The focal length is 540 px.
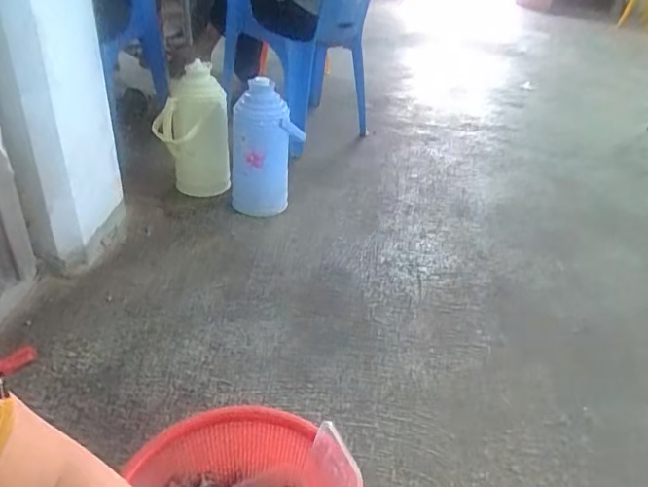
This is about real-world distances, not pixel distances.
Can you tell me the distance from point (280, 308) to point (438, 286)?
0.40 meters

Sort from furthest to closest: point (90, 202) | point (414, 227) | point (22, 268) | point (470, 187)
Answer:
point (470, 187) > point (414, 227) > point (90, 202) > point (22, 268)

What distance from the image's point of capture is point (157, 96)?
209.3 centimetres

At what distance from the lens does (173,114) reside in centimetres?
155.1

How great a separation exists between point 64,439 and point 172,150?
134.5 cm

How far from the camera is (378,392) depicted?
1.05m

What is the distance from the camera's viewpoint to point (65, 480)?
0.32m

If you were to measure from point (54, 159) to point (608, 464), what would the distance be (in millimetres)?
1239

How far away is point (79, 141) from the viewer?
3.967 ft

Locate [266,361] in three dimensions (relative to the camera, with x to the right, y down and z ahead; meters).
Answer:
(-0.117, 0.238, 1.087)

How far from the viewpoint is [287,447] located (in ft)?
2.71

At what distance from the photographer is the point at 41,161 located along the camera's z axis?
3.757 ft

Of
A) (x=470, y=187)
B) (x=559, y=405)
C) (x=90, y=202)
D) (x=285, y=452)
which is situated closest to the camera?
(x=285, y=452)

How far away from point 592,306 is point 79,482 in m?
1.26

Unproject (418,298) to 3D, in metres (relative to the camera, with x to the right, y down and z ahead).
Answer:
(0.229, 0.133, 1.304)

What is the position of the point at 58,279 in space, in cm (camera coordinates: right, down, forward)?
(-60.6, 8.1, 123.5)

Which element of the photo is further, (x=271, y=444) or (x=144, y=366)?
(x=144, y=366)

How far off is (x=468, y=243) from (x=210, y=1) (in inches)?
56.10

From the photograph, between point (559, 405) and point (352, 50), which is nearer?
point (559, 405)

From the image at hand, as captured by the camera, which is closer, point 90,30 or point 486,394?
point 486,394

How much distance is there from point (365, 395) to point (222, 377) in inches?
11.03

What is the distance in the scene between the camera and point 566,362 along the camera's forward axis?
1.15 meters

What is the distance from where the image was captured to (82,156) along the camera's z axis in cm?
124.5
